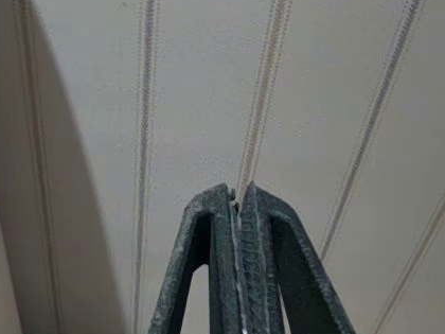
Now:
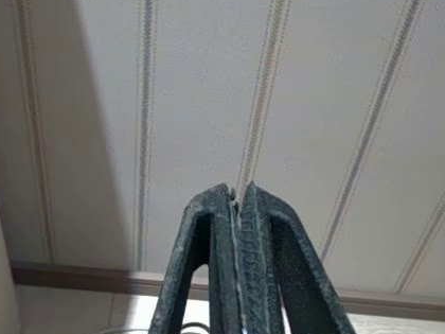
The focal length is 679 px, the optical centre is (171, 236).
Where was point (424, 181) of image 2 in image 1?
[373, 285]
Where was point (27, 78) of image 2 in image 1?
[41, 203]
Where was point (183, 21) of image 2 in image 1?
[170, 168]
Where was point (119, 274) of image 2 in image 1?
out of view
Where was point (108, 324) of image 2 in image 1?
out of view
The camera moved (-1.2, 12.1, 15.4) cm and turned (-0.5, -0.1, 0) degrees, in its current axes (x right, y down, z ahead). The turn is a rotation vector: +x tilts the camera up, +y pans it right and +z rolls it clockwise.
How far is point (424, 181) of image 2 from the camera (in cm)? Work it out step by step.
In image 1: (373, 285)
Lens distortion: small
Without the rotation = (373, 285) rotated by (0.5, 0.1, 0) degrees = (374, 279)
Parallax in y = 279 − 181 = 98 px
Pixels from centre = 279 − 236 = 43 px
Depth = (focal length × move down − pixels from centre × move ahead) / parallax = (679 × 12.1 − 43 × 15.4) / 98 = (8215.9 − 662.2) / 98 = 7553.7 / 98 = 77.1 cm
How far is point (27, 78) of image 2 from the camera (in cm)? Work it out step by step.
In image 1: (41, 203)
Lens distortion: small
Without the rotation = (41, 203) rotated by (0.5, 0.1, 0) degrees = (42, 197)
Parallax in y = 197 − 78 = 119 px
Pixels from centre = 197 − 236 = -39 px
Depth = (focal length × move down − pixels from centre × move ahead) / parallax = (679 × 12.1 − (-39) × 15.4) / 119 = (8215.9 − (-600.6)) / 119 = 8816.5 / 119 = 74.1 cm
